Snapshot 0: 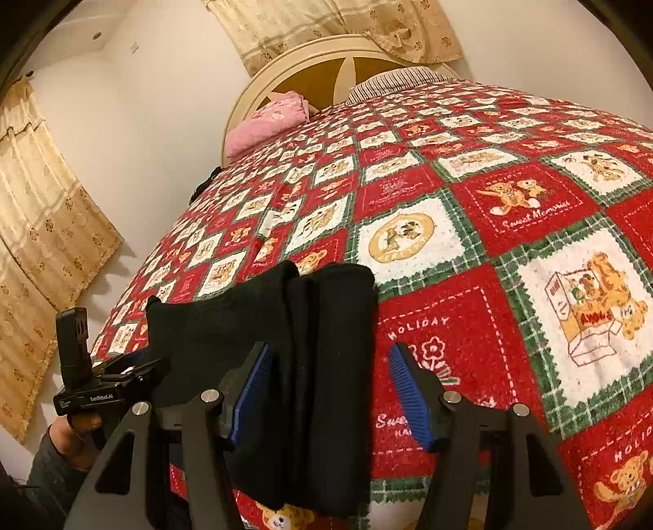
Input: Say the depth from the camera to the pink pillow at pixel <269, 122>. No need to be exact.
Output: 123 centimeters
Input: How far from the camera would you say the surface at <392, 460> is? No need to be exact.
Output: 9 centimeters
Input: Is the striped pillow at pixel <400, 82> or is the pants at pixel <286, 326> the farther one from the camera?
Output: the striped pillow
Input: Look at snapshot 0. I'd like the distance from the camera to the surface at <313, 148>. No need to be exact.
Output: 64 centimeters
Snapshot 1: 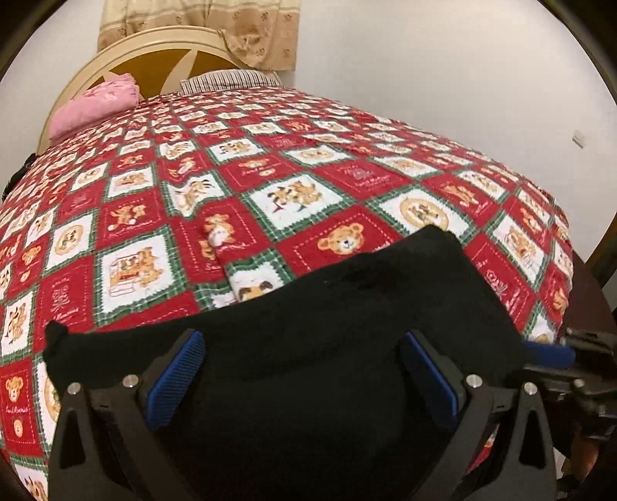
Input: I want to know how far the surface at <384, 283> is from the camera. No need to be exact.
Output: 13 centimeters
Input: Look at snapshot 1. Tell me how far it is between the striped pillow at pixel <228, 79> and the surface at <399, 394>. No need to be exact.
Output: 157 centimeters
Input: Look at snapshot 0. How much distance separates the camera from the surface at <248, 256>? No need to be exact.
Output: 33 centimeters
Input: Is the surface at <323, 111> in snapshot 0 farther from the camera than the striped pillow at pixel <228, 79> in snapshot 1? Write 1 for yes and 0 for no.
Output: 1
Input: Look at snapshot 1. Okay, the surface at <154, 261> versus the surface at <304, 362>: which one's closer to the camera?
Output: the surface at <304, 362>
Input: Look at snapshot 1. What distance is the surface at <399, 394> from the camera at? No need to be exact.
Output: 10 centimeters
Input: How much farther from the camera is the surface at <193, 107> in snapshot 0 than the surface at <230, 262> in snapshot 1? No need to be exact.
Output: 127 centimeters
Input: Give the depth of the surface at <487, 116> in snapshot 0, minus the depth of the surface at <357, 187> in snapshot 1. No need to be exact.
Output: 12 centimeters
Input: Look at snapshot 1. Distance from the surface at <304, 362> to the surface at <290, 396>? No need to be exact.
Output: 2 centimeters
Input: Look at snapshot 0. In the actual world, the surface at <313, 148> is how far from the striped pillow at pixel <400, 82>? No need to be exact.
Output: 95 centimeters
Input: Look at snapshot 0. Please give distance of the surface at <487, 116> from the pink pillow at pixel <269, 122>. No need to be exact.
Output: 125 centimeters
